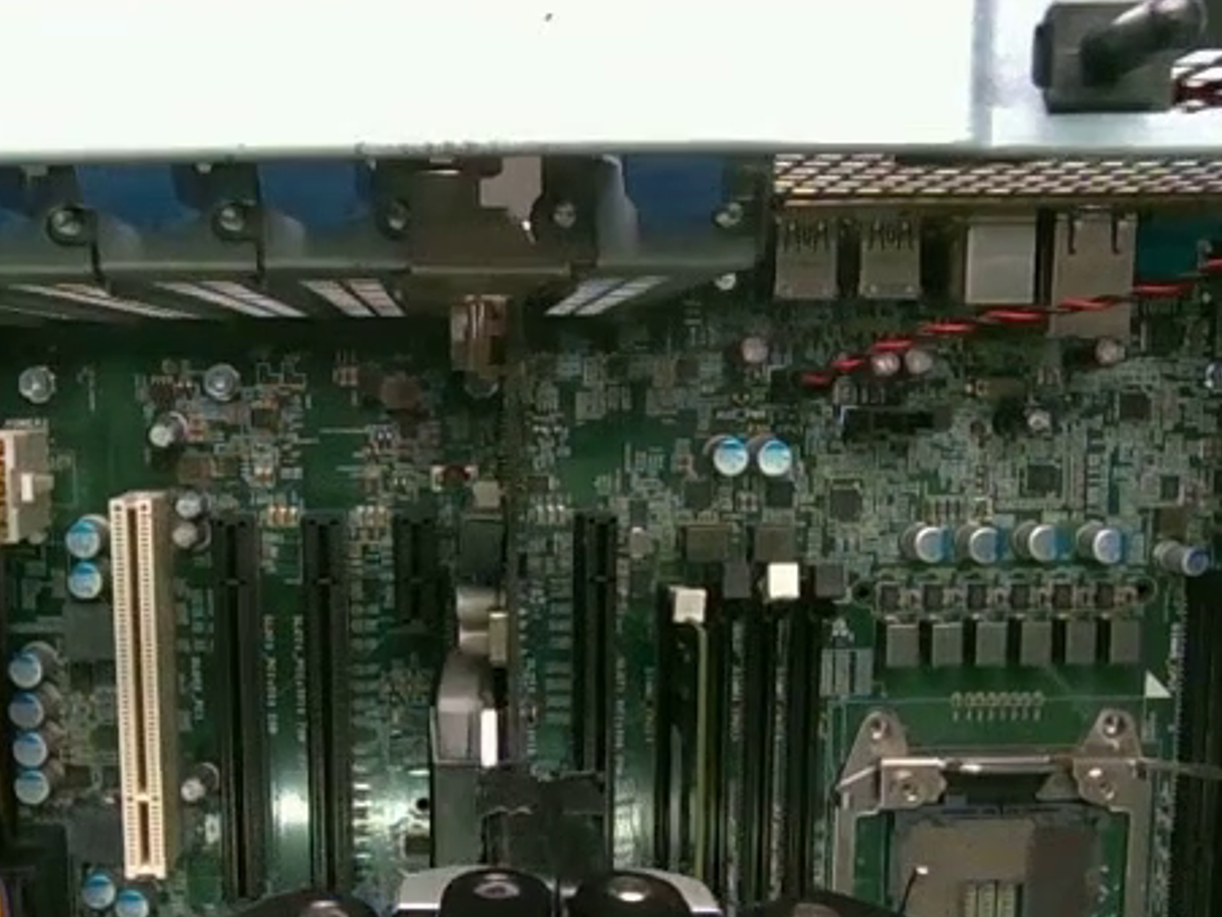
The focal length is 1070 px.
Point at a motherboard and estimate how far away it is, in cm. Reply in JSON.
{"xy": [771, 591], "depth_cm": 22.8}
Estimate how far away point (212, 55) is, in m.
0.090
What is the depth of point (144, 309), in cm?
19.4
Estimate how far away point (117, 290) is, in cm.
15.1
